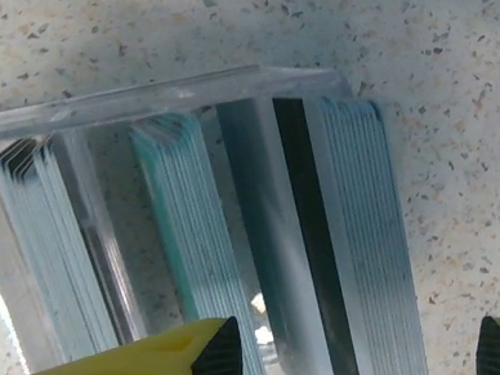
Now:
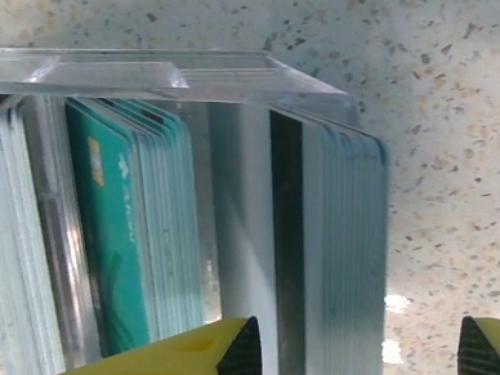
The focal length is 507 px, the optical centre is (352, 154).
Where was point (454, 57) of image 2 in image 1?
hidden
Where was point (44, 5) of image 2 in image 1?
out of view
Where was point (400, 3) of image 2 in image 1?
[295, 68]
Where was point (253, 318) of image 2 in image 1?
on the gripper
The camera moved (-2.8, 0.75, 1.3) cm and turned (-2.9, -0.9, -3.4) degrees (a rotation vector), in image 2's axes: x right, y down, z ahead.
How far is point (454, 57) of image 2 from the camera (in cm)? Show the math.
Same point in image 1: hidden, so can't triangulate
Depth by eye ≈ 15.5 cm
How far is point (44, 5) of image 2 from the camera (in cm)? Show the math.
Same point in image 1: out of view, so can't triangulate
Depth by eye ≈ 14.4 cm
